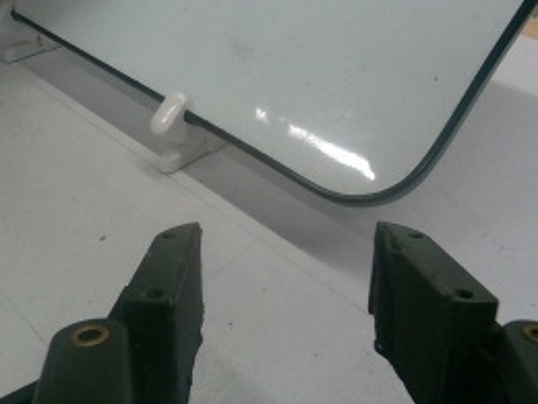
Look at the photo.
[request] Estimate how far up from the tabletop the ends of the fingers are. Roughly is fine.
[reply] 63 millimetres
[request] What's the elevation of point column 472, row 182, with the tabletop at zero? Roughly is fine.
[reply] 0 millimetres
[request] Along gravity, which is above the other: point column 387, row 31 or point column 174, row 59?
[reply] point column 387, row 31
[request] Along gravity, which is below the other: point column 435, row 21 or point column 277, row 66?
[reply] point column 277, row 66
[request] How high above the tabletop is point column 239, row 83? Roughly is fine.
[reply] 46 millimetres
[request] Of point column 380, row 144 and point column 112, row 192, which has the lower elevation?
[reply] point column 112, row 192
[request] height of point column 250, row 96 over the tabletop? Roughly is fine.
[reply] 43 millimetres
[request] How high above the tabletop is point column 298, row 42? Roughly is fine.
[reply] 63 millimetres
